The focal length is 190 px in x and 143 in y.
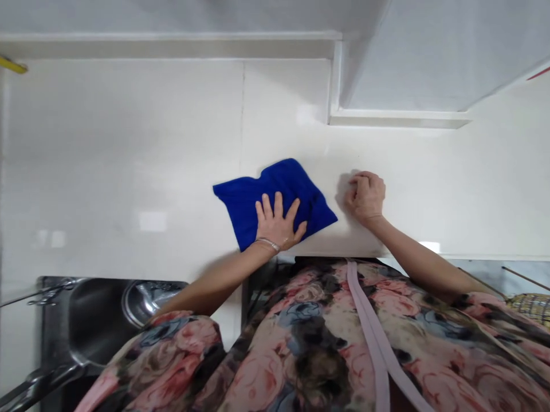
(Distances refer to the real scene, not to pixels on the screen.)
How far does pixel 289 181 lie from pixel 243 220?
15.4 cm

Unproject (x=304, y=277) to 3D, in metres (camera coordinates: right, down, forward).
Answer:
(0.057, 0.182, 0.354)

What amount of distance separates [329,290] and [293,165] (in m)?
0.327

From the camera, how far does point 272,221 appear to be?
0.413 meters

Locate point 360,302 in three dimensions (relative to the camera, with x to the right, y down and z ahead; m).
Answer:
(0.105, 0.158, 0.219)

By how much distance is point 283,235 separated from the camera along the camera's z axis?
1.313ft

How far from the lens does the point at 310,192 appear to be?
0.412 meters

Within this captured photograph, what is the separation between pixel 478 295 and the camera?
0.211m

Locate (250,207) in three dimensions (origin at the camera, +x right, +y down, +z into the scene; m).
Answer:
(-0.052, 0.004, 0.429)

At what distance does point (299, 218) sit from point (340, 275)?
0.170 metres

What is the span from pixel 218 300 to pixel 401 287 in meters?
0.286

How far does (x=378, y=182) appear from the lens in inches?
14.21

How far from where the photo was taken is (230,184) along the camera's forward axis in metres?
0.435

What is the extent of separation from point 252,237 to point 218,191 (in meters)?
0.155

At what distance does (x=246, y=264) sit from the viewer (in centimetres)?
36.9

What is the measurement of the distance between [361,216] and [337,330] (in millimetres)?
256

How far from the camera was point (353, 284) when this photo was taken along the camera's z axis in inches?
10.90

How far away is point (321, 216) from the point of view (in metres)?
0.407
